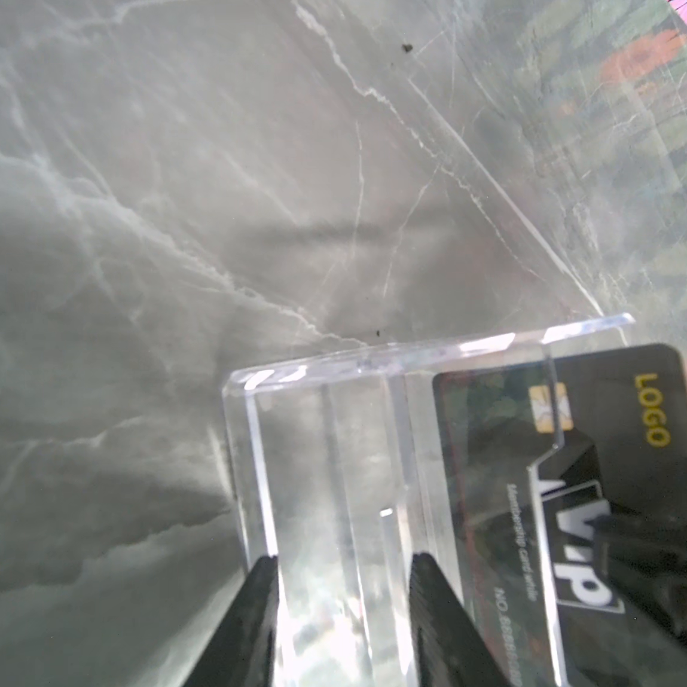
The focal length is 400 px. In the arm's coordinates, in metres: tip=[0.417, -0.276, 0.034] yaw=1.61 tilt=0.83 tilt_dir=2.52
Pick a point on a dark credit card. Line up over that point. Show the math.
Dark credit card: pixel (570, 645)
Spot straight below the gripper: (295, 549)
Gap right in the image ~ 0.054 m
Gap up in the image ~ -0.019 m
Image right, in the arm's axes = (cos(yaw), sin(yaw)) = (cos(1.61), sin(1.61)) = (-0.039, 0.999)
Image up, in the arm's axes = (-sin(yaw), cos(yaw)) = (-0.999, -0.039)
Move = gap right * image right + gap up * image up = 0.054 * (-0.039, 0.999) + (-0.019) * (-0.999, -0.039) = (0.017, 0.055) m
Target = tip + move = (0.417, -0.276) + (0.017, 0.055) = (0.434, -0.221) m
Length of the move = sqrt(0.017**2 + 0.055**2) = 0.058 m
Lined up before moving (within 0.02 m)? 0.058 >= 0.02, so no
